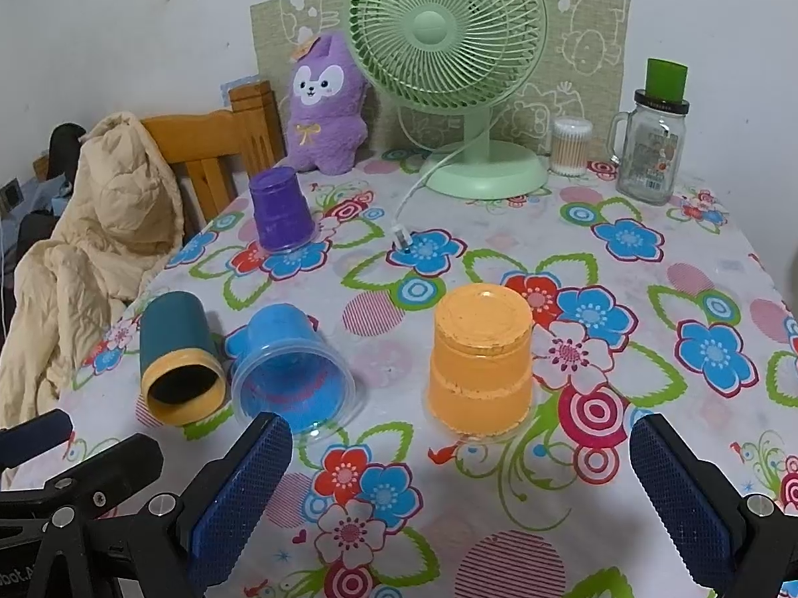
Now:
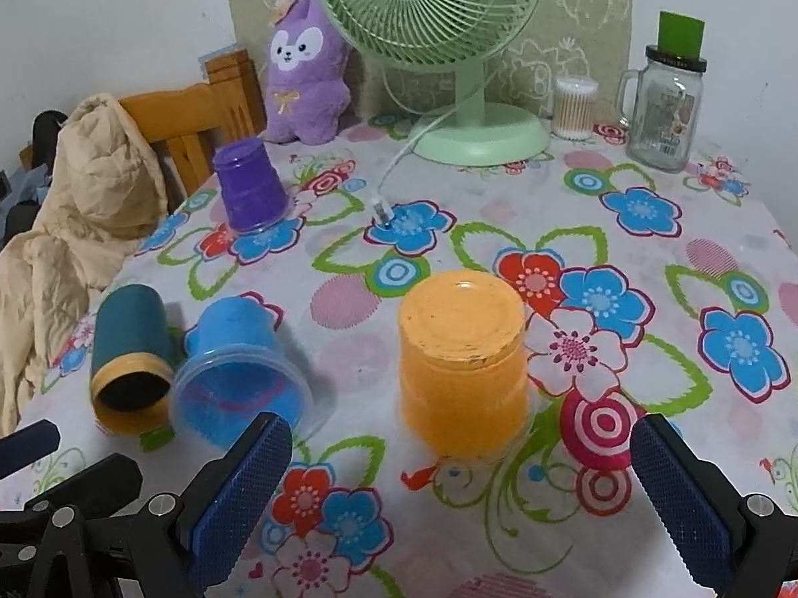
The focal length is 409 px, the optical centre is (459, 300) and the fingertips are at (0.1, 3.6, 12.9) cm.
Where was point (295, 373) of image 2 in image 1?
[342, 365]
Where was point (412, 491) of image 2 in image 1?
[438, 465]
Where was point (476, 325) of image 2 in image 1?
[494, 324]
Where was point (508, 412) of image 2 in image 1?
[516, 399]
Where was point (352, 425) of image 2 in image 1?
[383, 414]
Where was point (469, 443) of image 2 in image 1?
[484, 426]
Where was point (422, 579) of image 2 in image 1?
[447, 537]
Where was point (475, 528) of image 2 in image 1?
[491, 495]
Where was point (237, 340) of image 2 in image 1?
[291, 336]
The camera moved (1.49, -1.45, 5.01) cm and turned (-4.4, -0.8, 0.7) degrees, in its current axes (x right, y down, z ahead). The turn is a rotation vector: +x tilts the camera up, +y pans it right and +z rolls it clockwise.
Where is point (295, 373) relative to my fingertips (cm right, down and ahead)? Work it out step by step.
In image 1: (342, 365)
Lens distortion: too large to triangulate
Estimated depth ≈ 19.1 cm
Right of the camera ≈ -8.2 cm
Down from the camera ≈ 3.7 cm
Offset = (right, down, depth) - fingertips = (-8.2, 3.7, 19.1) - (0.1, 3.6, 12.9) = (-8.3, 0.1, 6.2) cm
Is that point where the fingertips would close? no
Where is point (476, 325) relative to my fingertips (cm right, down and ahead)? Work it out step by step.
In image 1: (494, 324)
Lens distortion: small
Corrected for the turn = (494, 324) rotated by (4.4, 0.8, -0.7) degrees = (500, 292)
Shift in y = 292 - 325 = -33 px
Pixels from centre = 292 - 300 = -8 px
Depth = (focal length * move down - pixels from centre * move ahead) / shift = (409 * (-1.45) - (-8) * 5.01) / (-33) = (-593.05 - (-40.08)) / (-33) = -552.97 / (-33) = 16.8 cm
Right of the camera = (x - centre x) * depth / focal length = (476 - 459) * 16.8 / 409 = 0.7 cm
Down from the camera = (y - centre y) * depth / focal length = (325 - 300) * 16.8 / 409 = 1.0 cm
Offset = (right, down, depth) - fingertips = (0.7, 1.0, 16.8) - (0.1, 3.6, 12.9) = (0.6, -2.6, 3.9) cm
Is that point where the fingertips would close? no
